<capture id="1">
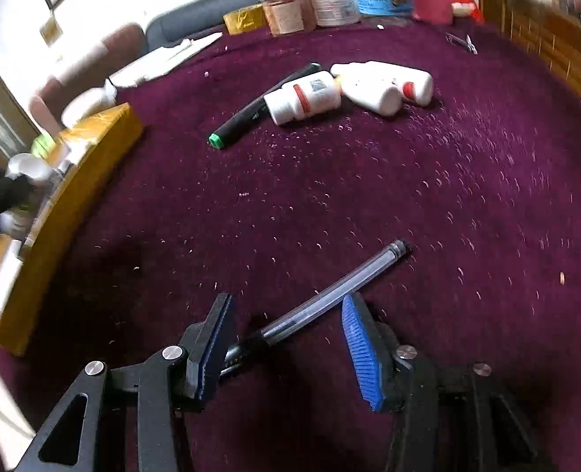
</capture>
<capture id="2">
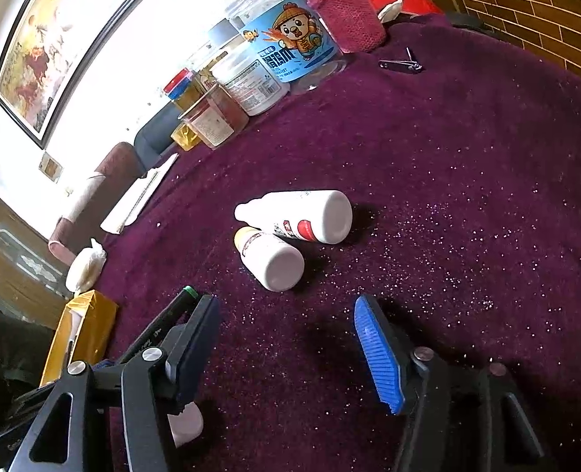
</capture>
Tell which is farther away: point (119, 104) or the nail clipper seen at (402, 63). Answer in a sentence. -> For point (119, 104) versus the nail clipper seen at (402, 63), the deeper object is point (119, 104).
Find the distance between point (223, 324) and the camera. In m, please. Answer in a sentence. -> The image puts point (223, 324) at a depth of 0.174 meters.
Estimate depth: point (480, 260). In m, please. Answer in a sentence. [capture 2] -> Relative to the camera, point (480, 260) sits at a depth of 0.101 meters.
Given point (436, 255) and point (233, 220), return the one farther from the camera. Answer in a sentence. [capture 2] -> For point (436, 255) versus point (233, 220), the deeper object is point (233, 220).
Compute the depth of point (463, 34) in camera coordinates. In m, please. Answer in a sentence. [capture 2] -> The z-distance from the camera to point (463, 34) is 0.129 meters.
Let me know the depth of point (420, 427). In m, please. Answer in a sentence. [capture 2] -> Point (420, 427) has a depth from the camera of 0.046 meters.
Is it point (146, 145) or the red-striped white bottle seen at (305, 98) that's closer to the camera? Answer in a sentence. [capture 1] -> Of the red-striped white bottle seen at (305, 98) and point (146, 145), the one nearer the lens is the red-striped white bottle seen at (305, 98).
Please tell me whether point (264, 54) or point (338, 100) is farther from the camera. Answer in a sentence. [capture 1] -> Of point (264, 54) and point (338, 100), the one farther from the camera is point (264, 54).
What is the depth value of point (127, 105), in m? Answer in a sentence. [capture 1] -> The camera sees point (127, 105) at a depth of 0.261 meters.
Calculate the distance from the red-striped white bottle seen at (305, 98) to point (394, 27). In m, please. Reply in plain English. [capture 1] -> Straight-line distance, the red-striped white bottle seen at (305, 98) to point (394, 27): 0.304 meters.
